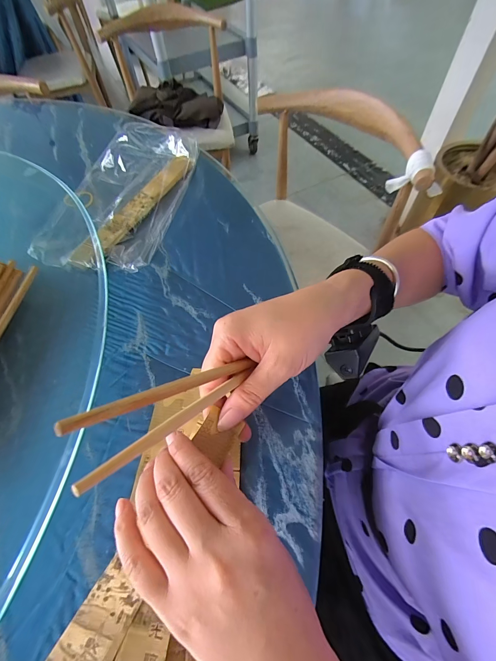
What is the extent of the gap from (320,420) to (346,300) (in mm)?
134

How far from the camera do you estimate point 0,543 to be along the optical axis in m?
0.249

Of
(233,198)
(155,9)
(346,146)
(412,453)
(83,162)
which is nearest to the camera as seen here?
(412,453)

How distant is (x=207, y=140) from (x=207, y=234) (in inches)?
37.42

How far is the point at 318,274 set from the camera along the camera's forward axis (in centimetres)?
80.3

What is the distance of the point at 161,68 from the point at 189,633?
183.3 cm

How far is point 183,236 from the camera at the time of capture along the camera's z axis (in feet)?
1.411

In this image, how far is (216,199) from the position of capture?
0.470 metres

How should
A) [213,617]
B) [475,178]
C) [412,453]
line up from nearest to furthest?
[213,617]
[412,453]
[475,178]

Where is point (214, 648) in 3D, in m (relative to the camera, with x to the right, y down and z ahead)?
(-0.016, 0.155, 0.146)

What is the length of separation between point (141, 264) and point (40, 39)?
2426 millimetres

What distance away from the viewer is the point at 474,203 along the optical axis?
41.25 inches

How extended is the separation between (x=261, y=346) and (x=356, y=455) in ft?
0.809

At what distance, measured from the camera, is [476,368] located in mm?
192

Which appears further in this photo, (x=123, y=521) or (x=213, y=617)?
(x=123, y=521)

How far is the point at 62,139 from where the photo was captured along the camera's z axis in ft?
1.924

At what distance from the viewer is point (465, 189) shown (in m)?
1.017

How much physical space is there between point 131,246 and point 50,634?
39.0 centimetres

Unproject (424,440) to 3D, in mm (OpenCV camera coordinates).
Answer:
(138, 86, 234)

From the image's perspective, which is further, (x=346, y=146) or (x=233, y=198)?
(x=346, y=146)

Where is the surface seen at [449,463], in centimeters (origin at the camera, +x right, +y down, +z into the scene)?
(13.8, 9.1, 20.5)

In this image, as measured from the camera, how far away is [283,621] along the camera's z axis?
5.97 inches

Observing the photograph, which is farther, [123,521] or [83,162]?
[83,162]
